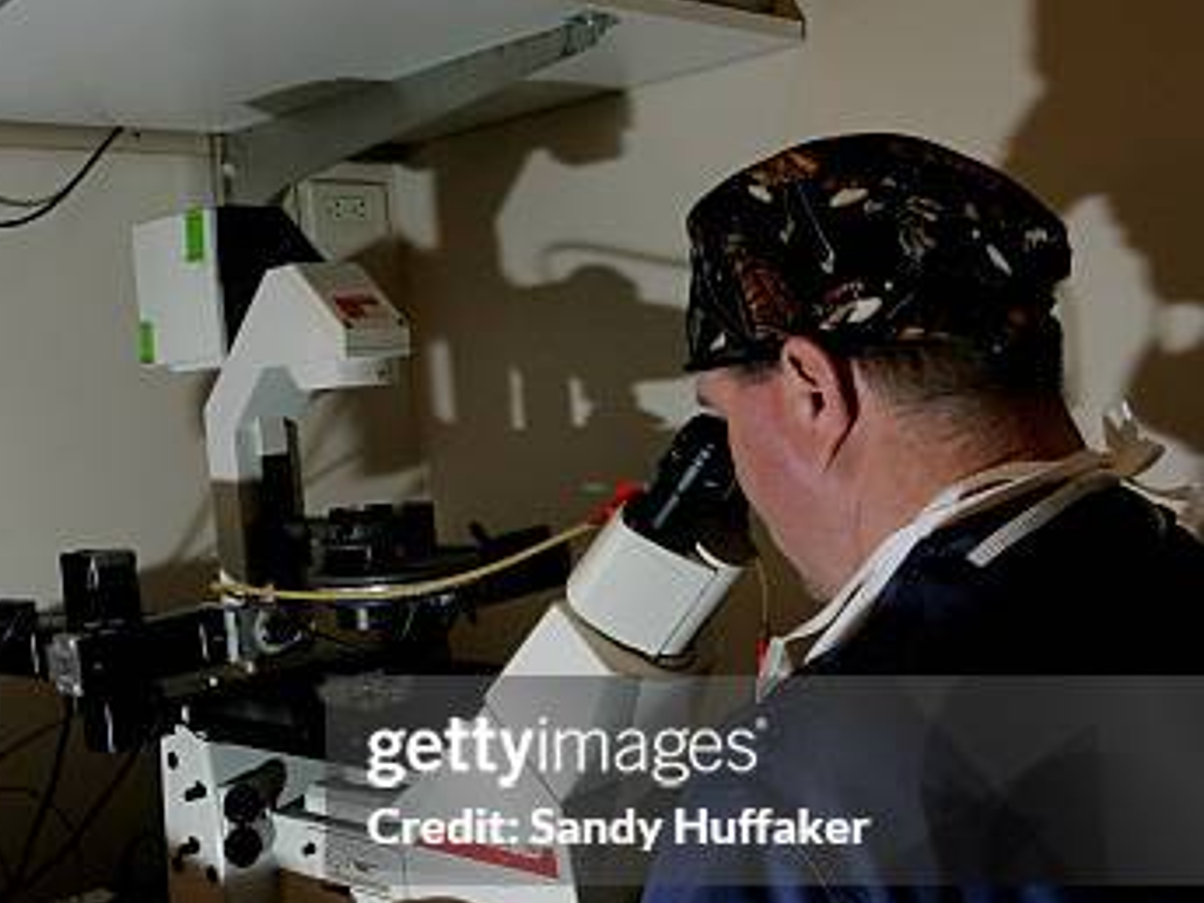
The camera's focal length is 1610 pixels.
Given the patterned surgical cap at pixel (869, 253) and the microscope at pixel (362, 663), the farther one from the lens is the microscope.
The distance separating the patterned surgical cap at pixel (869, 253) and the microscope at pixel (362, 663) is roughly 0.54 meters.
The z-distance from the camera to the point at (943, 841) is 0.74 meters.
